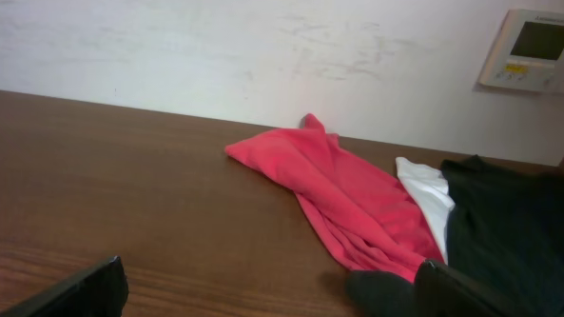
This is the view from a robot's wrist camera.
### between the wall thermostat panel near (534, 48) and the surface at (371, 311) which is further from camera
wall thermostat panel near (534, 48)

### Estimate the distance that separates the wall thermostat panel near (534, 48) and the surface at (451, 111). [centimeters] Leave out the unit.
16.0

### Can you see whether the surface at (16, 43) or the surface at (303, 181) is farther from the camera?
surface at (16, 43)

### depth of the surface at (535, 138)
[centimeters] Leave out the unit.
64.3

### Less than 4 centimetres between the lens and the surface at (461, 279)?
no

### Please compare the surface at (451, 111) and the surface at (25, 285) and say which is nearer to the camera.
surface at (25, 285)

